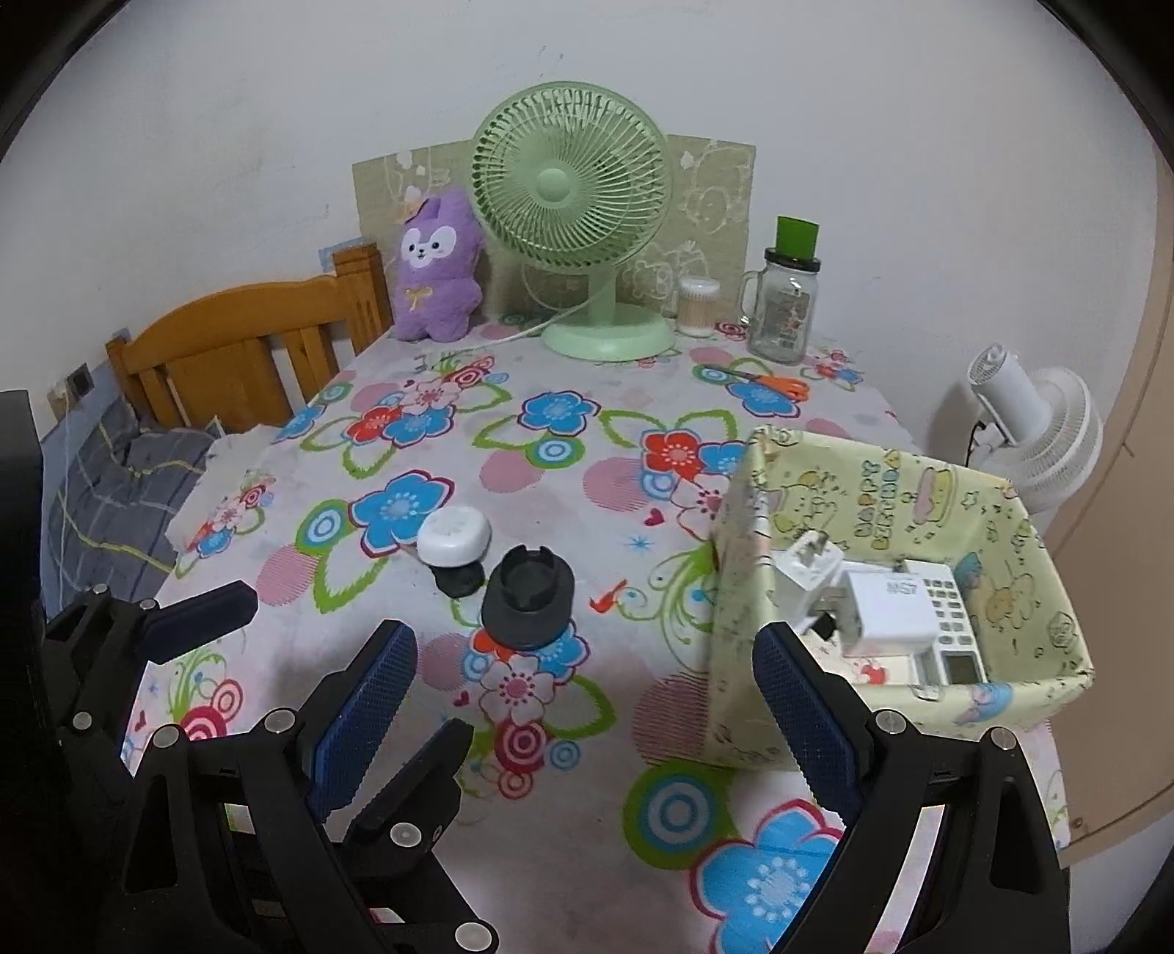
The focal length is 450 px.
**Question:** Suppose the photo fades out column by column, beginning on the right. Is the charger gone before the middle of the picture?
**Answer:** yes

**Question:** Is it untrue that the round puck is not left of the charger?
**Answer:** yes

